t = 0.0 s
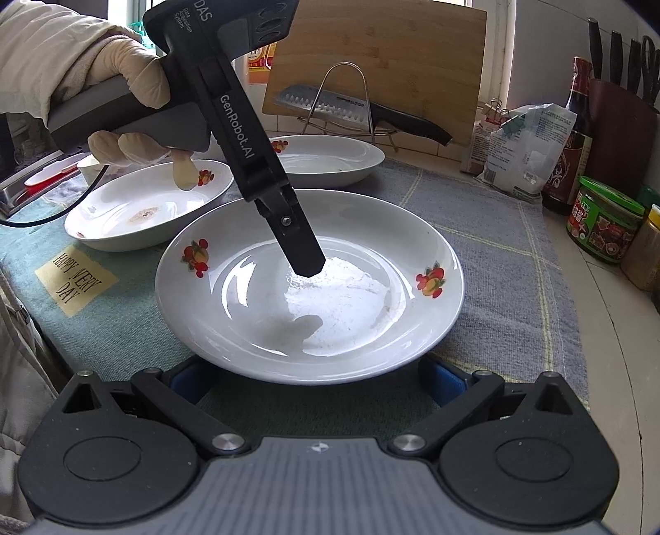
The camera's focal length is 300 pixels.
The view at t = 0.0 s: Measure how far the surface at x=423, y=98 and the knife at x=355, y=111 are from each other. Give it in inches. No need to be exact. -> 4 inches
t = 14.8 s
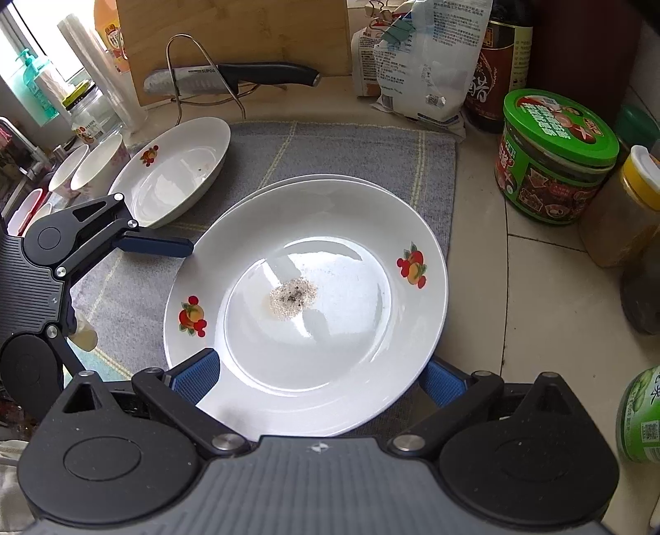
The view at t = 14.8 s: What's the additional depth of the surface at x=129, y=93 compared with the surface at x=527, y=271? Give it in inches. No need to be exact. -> 8 inches
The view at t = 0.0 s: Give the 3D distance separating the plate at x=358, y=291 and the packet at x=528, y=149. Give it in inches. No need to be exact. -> 14 inches
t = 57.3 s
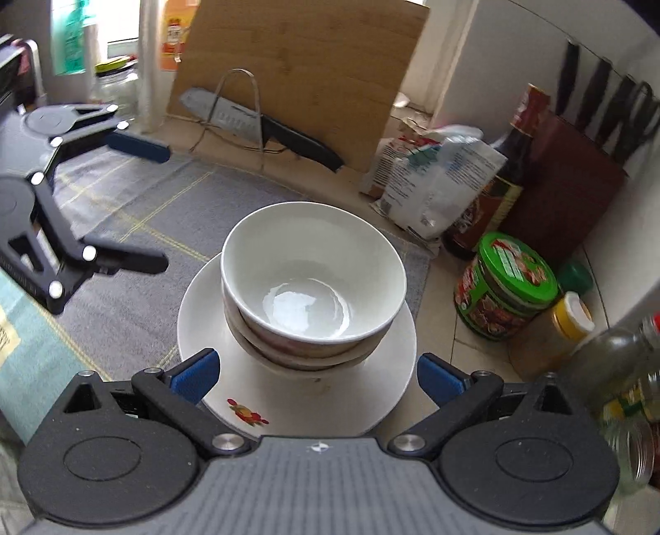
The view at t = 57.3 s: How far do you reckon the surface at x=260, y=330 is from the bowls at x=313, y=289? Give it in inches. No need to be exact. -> 3 inches
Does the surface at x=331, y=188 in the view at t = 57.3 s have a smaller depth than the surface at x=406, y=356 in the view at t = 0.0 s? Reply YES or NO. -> NO
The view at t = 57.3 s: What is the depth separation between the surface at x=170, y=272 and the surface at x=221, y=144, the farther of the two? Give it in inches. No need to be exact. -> 7 inches
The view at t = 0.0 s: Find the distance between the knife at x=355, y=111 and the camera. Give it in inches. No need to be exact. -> 16 inches
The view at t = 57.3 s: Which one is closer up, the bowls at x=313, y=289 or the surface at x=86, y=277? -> the surface at x=86, y=277
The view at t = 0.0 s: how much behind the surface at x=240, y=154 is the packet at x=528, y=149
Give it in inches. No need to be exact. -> 8 inches
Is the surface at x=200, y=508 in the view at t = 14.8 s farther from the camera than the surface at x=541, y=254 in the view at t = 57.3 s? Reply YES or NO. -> NO
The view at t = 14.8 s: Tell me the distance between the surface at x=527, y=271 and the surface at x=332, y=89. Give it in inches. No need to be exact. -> 13 inches
